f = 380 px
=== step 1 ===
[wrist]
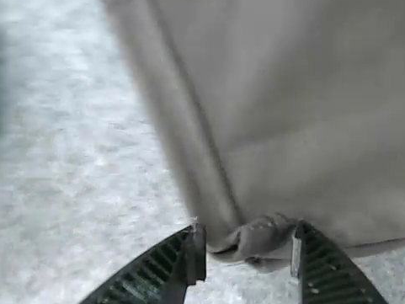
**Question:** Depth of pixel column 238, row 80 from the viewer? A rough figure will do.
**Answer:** 134mm.

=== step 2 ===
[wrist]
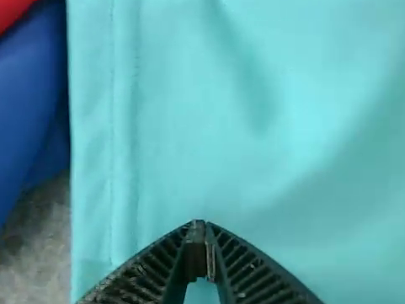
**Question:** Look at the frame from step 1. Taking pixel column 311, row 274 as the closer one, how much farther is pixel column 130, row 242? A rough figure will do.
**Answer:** 62mm.

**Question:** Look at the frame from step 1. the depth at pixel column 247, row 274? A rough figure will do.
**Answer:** 153mm.

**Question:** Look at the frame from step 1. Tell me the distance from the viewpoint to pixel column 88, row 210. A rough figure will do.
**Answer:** 158mm.

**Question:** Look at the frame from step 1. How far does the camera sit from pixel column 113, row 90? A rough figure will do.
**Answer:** 150mm.

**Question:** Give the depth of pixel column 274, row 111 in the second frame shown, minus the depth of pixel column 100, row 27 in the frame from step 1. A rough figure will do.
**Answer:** -27mm.

